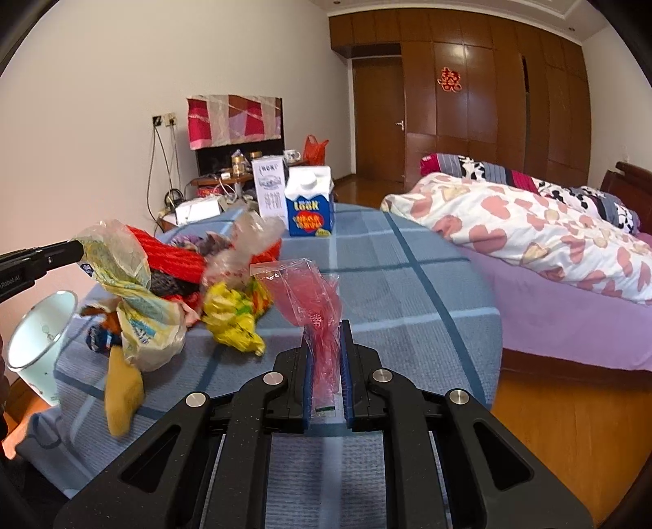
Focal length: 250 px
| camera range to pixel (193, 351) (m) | 0.21 |
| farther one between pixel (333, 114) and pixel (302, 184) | pixel (333, 114) |
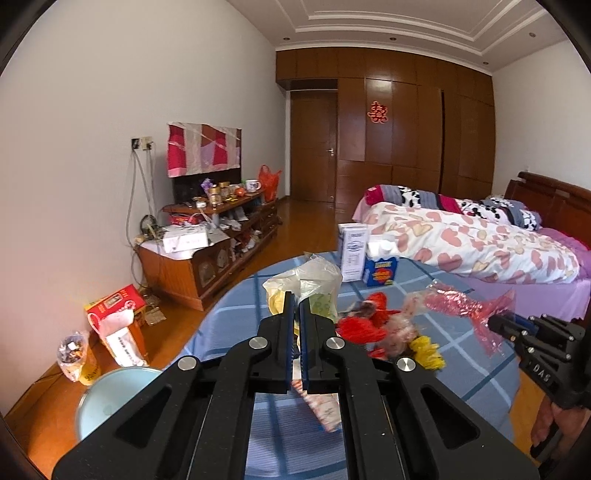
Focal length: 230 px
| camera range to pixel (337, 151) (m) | 3.33 |
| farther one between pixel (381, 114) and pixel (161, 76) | pixel (381, 114) |
